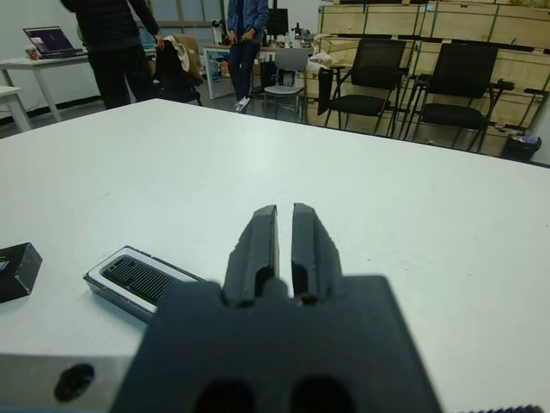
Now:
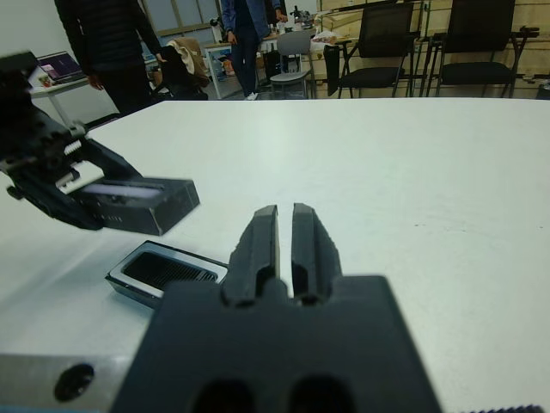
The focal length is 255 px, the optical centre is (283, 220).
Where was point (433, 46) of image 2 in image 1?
[418, 85]
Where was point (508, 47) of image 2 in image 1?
[485, 96]
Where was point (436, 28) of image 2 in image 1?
[424, 69]
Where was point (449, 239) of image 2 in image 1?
[393, 276]
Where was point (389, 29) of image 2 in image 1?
[381, 62]
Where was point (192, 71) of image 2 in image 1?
[186, 69]
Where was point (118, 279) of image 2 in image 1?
[96, 280]
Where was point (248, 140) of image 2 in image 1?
[235, 155]
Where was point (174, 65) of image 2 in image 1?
[170, 58]
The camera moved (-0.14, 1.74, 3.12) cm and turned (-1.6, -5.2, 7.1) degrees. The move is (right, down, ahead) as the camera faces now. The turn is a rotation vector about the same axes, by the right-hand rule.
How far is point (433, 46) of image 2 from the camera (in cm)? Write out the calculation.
In image 1: (418, 85)
Lens distortion: small
Corrected for the turn = (418, 85) rotated by (1.6, 5.2, -7.1) degrees = (432, 50)
Disparity in y = 50 - 46 = 4 px, too small to triangulate
Estimated depth ≈ 203.5 cm
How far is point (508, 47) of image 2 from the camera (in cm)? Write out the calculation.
In image 1: (485, 96)
Lens distortion: too large to triangulate
Estimated depth ≈ 187.3 cm
